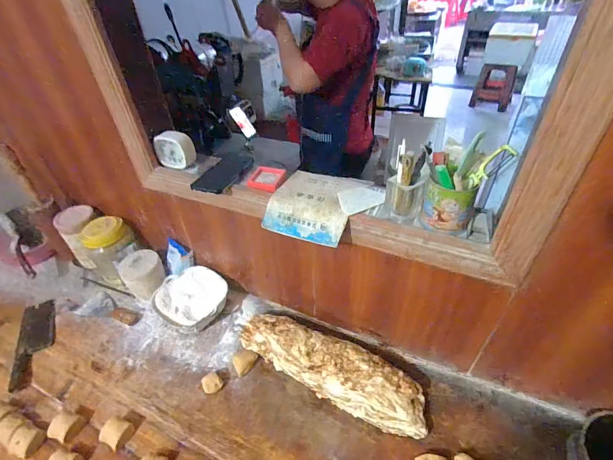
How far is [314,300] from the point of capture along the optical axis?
90.9cm

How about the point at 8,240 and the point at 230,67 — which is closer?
the point at 8,240

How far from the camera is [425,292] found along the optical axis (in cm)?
72.4

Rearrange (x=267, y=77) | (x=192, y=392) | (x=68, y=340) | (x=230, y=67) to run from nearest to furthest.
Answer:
(x=192, y=392) → (x=68, y=340) → (x=230, y=67) → (x=267, y=77)

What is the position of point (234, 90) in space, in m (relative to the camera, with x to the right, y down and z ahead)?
(-0.358, -0.697, 1.698)

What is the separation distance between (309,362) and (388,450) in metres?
0.237

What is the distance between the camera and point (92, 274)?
1.087m

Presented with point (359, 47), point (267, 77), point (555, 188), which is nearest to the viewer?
point (555, 188)

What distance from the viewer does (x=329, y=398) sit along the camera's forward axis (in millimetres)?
799

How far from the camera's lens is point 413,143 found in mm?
2340

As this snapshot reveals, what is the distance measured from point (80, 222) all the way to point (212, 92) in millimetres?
750

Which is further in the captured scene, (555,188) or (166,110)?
(166,110)

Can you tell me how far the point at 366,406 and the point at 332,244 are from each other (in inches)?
14.44

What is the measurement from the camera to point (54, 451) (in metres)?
0.726

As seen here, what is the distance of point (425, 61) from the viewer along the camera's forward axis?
210.2cm

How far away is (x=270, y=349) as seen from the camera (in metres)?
0.857

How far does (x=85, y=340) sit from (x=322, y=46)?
1209 millimetres

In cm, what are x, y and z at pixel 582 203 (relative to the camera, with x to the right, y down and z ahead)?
(51.0, -4.9, 62.7)

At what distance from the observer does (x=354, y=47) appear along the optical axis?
1.245 meters

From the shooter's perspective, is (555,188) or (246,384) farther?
(246,384)

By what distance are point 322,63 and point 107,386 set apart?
1.211 metres

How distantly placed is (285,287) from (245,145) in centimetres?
87.3

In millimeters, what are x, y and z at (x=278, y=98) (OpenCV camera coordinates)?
(-165, -775, 2007)
